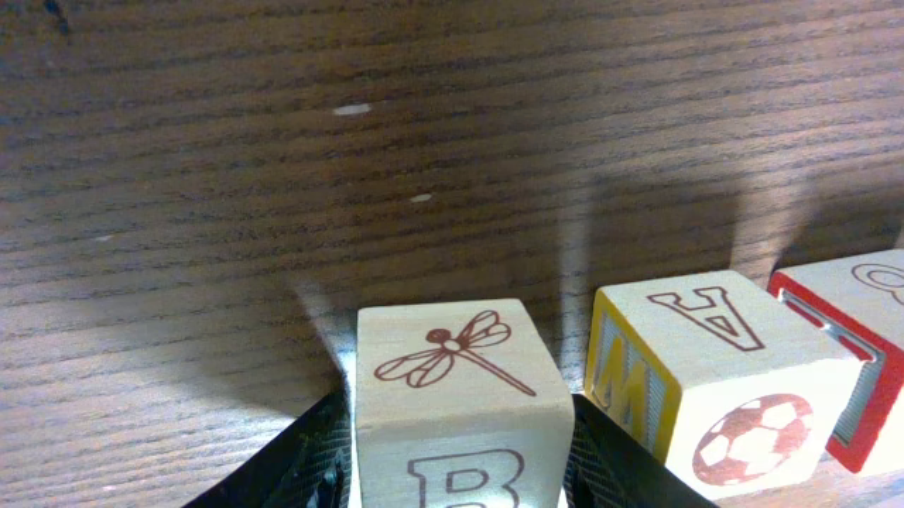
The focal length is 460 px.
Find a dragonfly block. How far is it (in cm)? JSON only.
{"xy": [462, 401], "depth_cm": 6.7}
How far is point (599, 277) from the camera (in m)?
0.09
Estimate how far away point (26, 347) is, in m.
0.08
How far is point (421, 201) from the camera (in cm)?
7.8
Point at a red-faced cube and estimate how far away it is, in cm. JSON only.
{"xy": [842, 291], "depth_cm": 8.7}
